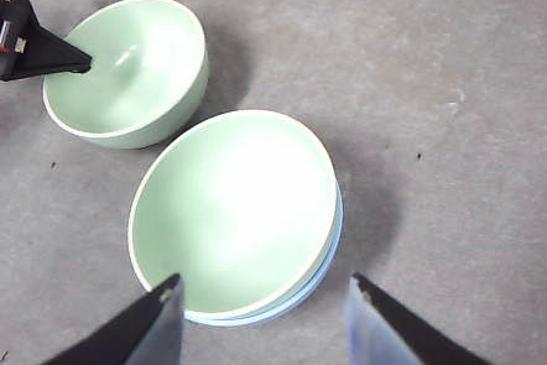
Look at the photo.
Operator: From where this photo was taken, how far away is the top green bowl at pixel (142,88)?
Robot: 48.5 centimetres.
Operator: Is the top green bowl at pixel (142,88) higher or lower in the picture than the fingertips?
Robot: Higher.
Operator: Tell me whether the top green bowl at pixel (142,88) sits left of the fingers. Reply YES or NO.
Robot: YES.
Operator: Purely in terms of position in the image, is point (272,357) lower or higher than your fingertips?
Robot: Lower.
